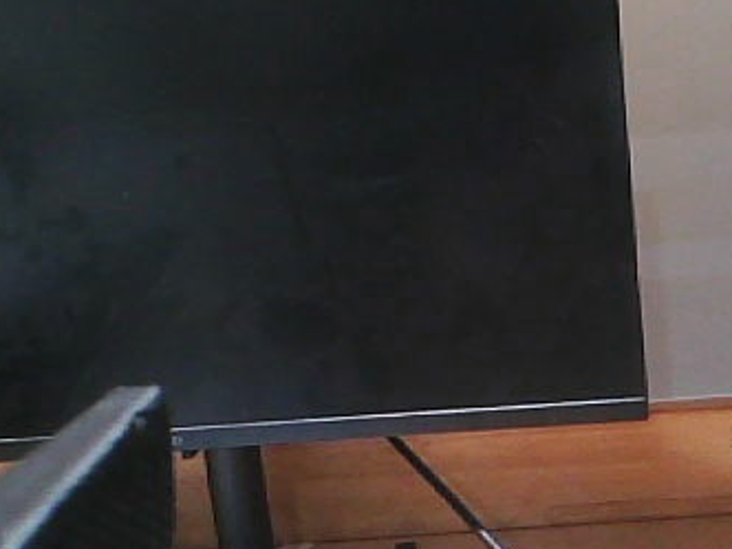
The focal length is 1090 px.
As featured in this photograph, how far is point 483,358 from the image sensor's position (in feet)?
1.980

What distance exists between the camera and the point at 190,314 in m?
0.631

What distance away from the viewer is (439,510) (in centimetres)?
82.8

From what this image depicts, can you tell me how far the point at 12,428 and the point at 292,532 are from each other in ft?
0.828

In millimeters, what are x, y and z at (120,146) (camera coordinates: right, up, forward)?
(-132, 70, 612)

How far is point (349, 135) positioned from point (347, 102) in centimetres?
1.8

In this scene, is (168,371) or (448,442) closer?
(168,371)

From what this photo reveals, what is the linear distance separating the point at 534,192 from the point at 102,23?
0.804 ft

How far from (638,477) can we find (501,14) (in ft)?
1.292

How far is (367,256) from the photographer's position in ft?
1.974

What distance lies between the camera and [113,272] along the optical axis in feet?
2.078

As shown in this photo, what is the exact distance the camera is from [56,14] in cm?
59.7

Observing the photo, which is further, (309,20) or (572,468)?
(572,468)

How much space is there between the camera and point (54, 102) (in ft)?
2.008

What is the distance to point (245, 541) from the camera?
30.20 inches

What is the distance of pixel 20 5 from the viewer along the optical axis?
0.599 meters

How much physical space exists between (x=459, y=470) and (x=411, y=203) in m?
0.294

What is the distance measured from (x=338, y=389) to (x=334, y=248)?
0.266ft

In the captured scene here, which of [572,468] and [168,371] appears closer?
[168,371]

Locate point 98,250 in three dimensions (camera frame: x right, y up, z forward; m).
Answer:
(-0.146, 0.015, 0.632)

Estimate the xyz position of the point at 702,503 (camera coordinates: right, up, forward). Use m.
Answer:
(0.245, -0.168, 0.793)
